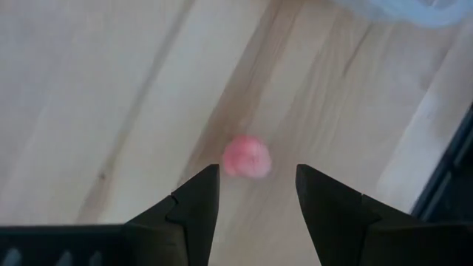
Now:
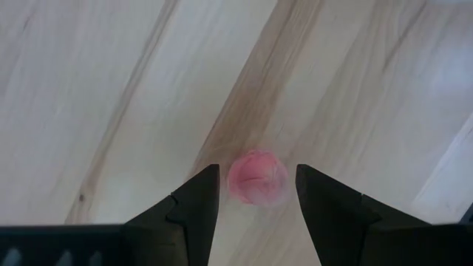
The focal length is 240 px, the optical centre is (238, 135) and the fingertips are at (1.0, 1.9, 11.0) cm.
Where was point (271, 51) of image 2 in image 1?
[255, 59]
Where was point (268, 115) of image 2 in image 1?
[253, 109]
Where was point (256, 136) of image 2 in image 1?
[244, 125]
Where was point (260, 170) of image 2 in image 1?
[248, 150]
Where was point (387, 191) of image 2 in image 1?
[354, 174]
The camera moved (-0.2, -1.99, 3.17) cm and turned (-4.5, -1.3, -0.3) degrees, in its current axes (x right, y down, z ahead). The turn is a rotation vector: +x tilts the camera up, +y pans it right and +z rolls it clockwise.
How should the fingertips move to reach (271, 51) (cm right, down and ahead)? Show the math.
Same point in image 1: (255, 59)
Lens distortion: small
Corrected for the turn = (255, 59) rotated by (4.5, 1.3, 0.3) degrees = (262, 38)
Disparity in y = 38 - 51 = -13 px
Pixels from centre = 38 - 135 = -97 px
Depth = (focal length * move down - pixels from centre * move ahead) / disparity = (240 * (-1.99) - (-97) * 3.17) / (-13) = (-477.6 - (-307.49)) / (-13) = -170.11 / (-13) = 13.1 cm
Right of the camera = (x - centre x) * depth / focal length = (271 - 238) * 13.1 / 240 = 1.8 cm
Down from the camera = (y - centre y) * depth / focal length = (51 - 135) * 13.1 / 240 = -4.6 cm
From the fingertips = (right, down, depth) - fingertips = (1.8, -4.6, 13.1) - (1.0, 1.9, 11.0) = (0.8, -6.5, 2.1) cm
Would the fingertips close on that exact spot? no
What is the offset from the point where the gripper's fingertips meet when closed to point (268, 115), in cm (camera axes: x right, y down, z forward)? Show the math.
Same point in image 1: (253, 109)
Lens distortion: small
Corrected for the turn = (253, 109) rotated by (4.5, 1.3, 0.3) degrees = (259, 90)
Disparity in y = 90 - 115 = -25 px
Pixels from centre = 90 - 135 = -45 px
Depth = (focal length * move down - pixels from centre * move ahead) / disparity = (240 * (-1.99) - (-45) * 3.17) / (-25) = (-477.6 - (-142.65)) / (-25) = -334.95 / (-25) = 13.4 cm
Right of the camera = (x - centre x) * depth / focal length = (268 - 238) * 13.4 / 240 = 1.7 cm
Down from the camera = (y - centre y) * depth / focal length = (115 - 135) * 13.4 / 240 = -1.1 cm
From the fingertips = (right, down, depth) - fingertips = (1.7, -1.1, 13.4) - (1.0, 1.9, 11.0) = (0.7, -3.0, 2.4) cm
Would the fingertips close on that exact spot? no
